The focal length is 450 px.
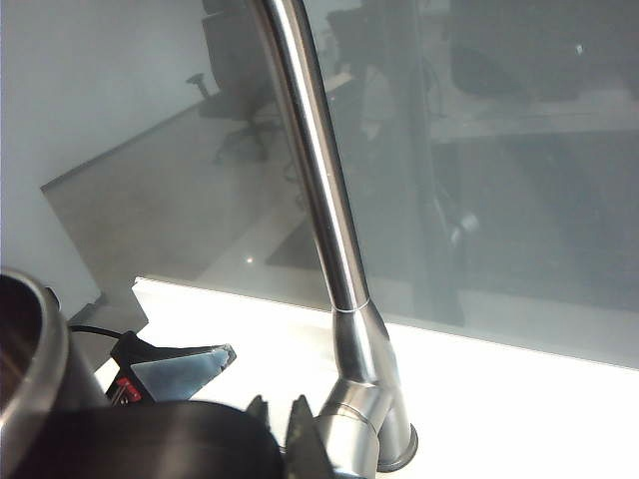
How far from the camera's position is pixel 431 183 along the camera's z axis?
0.291m

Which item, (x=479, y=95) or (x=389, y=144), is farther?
(x=389, y=144)

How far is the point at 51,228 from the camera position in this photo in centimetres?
56.2

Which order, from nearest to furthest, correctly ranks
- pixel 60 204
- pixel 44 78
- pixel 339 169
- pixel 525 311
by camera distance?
pixel 339 169, pixel 525 311, pixel 44 78, pixel 60 204

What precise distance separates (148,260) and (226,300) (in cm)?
11.1

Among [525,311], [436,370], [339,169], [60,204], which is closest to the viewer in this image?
[339,169]

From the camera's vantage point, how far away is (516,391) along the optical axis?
327 millimetres

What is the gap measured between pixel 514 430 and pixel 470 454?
0.124 ft

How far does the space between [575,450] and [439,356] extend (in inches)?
4.15

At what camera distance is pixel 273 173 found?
34.9 centimetres

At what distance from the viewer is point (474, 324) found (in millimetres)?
339

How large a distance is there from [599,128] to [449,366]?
0.197 metres

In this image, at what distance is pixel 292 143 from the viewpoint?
0.222 metres

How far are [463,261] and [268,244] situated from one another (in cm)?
16.8

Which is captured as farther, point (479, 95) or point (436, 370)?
point (436, 370)

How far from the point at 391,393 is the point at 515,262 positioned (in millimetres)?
117

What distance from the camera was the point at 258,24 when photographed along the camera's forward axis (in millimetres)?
196

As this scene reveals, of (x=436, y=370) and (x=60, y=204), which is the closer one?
(x=436, y=370)

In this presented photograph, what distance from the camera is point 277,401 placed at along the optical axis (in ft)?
1.318

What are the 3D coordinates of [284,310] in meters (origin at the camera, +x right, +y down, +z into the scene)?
(-0.039, 0.069, 0.427)

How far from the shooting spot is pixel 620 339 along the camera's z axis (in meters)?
0.290

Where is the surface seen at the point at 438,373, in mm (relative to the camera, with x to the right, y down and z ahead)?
(89, 106, 357)

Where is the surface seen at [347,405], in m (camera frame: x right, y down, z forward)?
(0.014, 0.101, 0.275)
